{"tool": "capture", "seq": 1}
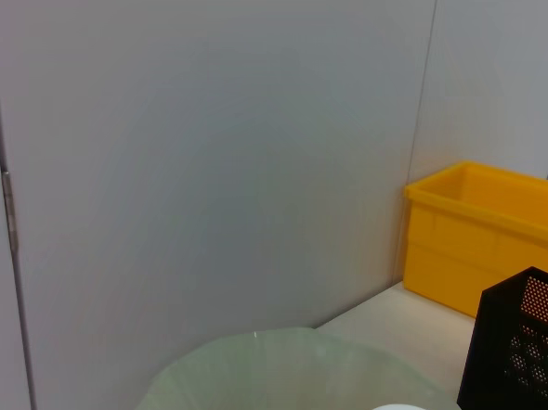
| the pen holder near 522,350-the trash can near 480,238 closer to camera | the pen holder |
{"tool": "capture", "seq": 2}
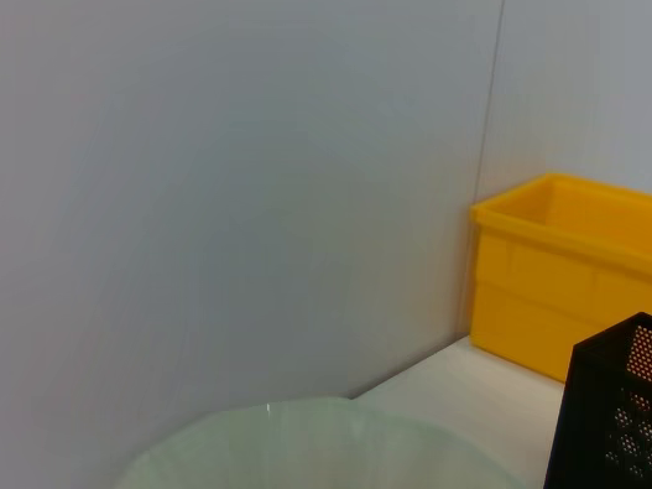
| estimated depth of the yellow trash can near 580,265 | 52.5 centimetres |
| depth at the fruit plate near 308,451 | 42.3 centimetres |
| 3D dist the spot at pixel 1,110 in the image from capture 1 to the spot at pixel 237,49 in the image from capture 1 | 15.4 centimetres |
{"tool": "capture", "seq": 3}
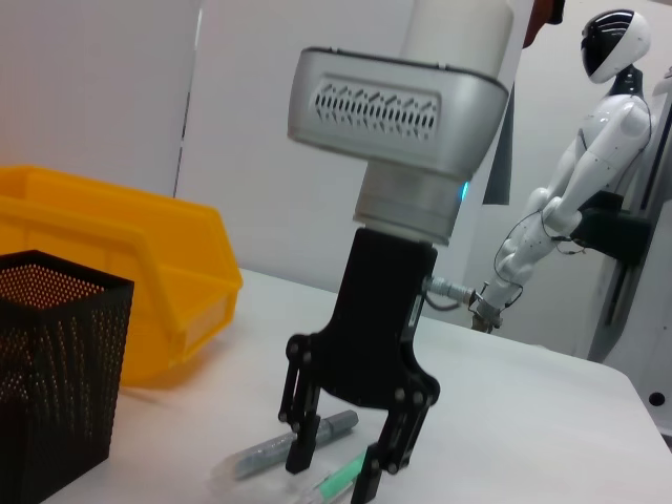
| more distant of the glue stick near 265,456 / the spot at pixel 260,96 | the spot at pixel 260,96 |
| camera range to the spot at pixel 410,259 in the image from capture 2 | 53.9 centimetres |
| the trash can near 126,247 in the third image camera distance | 43.2 centimetres |
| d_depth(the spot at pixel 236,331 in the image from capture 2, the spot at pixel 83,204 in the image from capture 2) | 9.9 centimetres |
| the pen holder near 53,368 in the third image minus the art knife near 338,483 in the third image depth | -7.0 centimetres |
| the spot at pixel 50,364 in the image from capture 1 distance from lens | 34.0 centimetres |
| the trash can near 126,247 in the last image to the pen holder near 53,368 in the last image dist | 13.6 centimetres |
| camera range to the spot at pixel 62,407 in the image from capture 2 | 35.2 centimetres |
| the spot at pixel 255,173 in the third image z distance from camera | 84.1 centimetres |
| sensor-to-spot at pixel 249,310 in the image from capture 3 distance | 69.4 centimetres |
